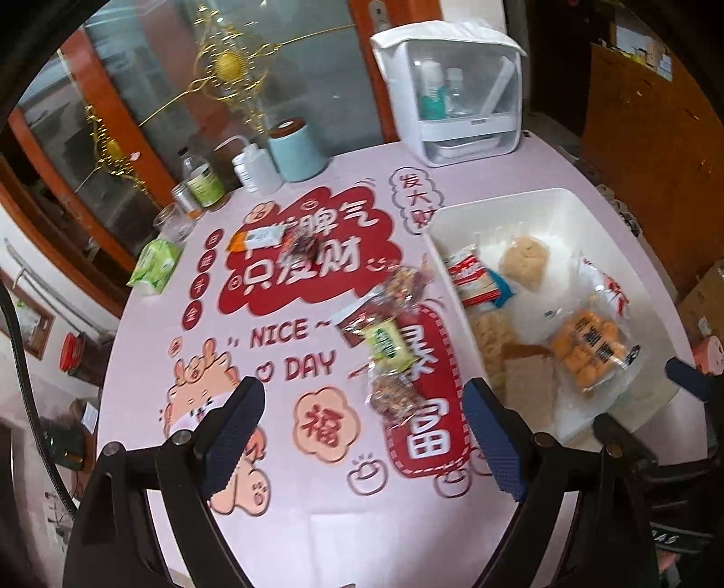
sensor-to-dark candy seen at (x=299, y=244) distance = 44.2 centimeters.
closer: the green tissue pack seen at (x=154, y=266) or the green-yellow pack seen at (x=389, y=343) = The green-yellow pack.
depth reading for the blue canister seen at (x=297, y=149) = 51.9 centimeters.
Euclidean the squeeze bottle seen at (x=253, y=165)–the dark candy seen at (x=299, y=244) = 27.0 centimeters.
